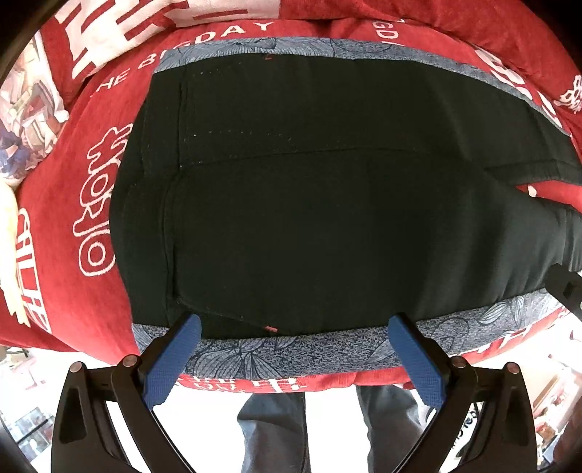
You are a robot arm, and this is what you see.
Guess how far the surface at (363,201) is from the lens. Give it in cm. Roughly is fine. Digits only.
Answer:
15
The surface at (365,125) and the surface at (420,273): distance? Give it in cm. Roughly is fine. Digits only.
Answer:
13
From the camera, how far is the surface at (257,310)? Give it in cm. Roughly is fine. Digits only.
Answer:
16
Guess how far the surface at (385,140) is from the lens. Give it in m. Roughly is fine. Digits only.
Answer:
0.15
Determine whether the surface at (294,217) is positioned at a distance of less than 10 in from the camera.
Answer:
yes
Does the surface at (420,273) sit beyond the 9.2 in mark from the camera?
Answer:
no
